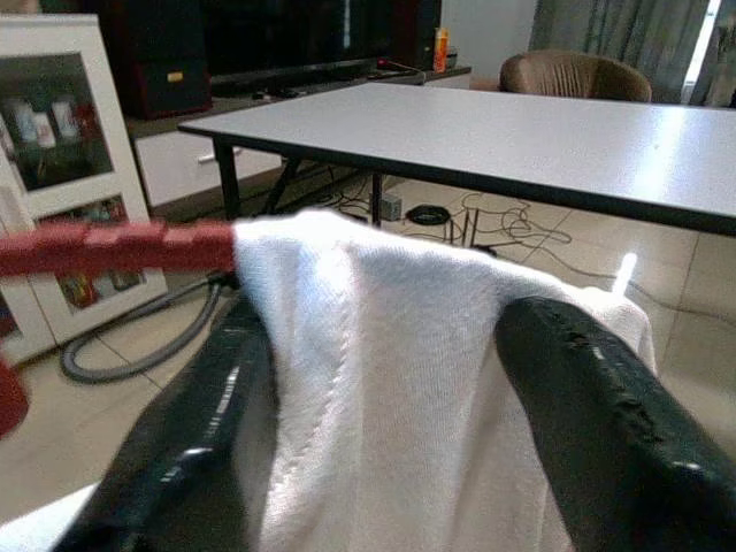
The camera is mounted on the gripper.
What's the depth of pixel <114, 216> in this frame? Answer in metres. 1.181 metres or so.
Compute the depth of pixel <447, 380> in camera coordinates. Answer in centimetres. 9.5 centimetres or so.
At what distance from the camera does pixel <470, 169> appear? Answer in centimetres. Roughly 62.1 centimetres from the viewpoint.
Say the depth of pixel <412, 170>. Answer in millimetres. It's about 655 millimetres away.
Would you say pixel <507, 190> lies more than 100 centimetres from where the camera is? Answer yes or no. No.
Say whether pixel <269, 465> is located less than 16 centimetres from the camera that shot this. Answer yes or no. Yes.
